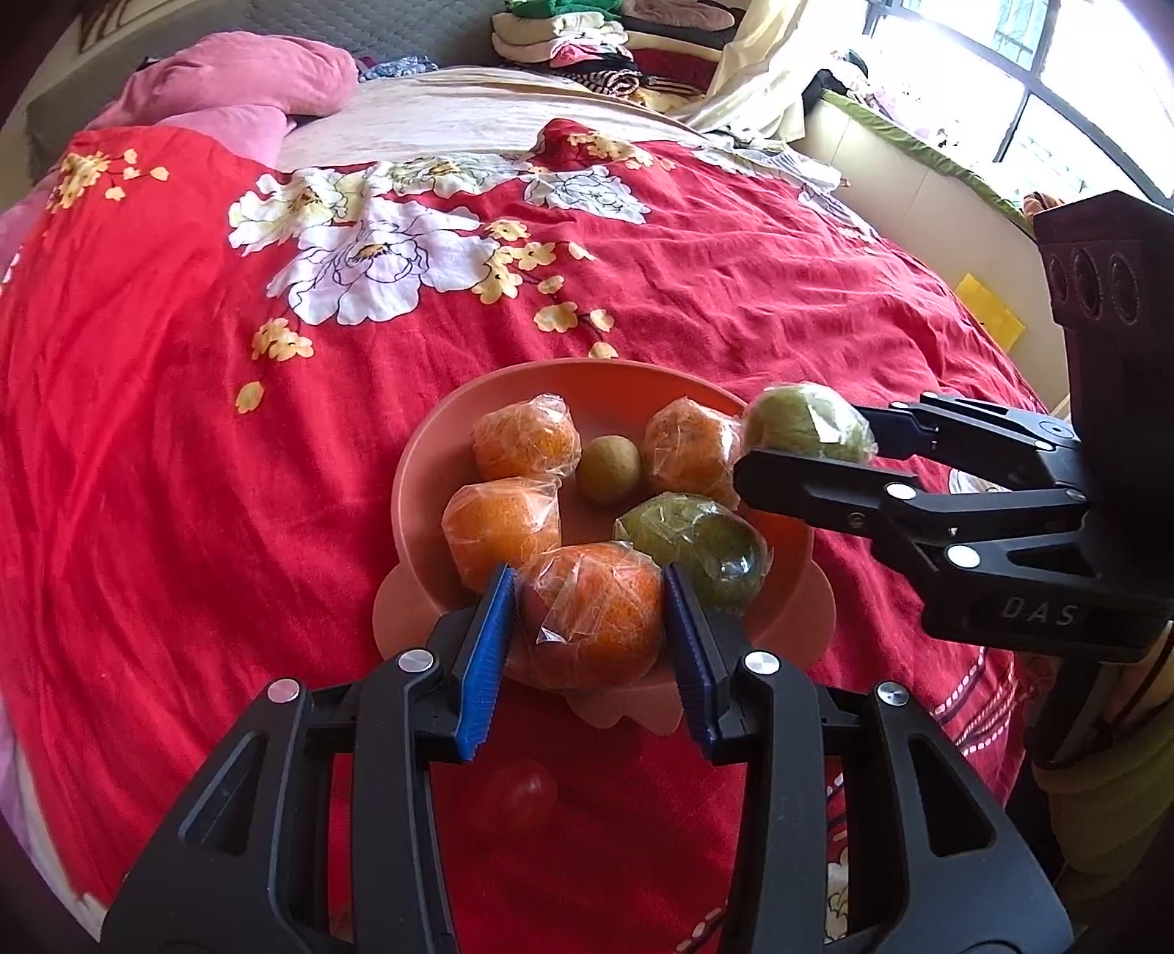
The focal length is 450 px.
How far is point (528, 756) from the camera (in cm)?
11.8
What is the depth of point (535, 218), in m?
0.286
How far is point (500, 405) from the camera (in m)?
0.179
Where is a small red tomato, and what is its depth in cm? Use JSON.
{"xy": [515, 800], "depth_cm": 10.1}
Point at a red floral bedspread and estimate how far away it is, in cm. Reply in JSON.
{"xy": [230, 343], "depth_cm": 18.2}
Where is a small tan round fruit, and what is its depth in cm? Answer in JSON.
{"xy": [609, 465], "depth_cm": 16.6}
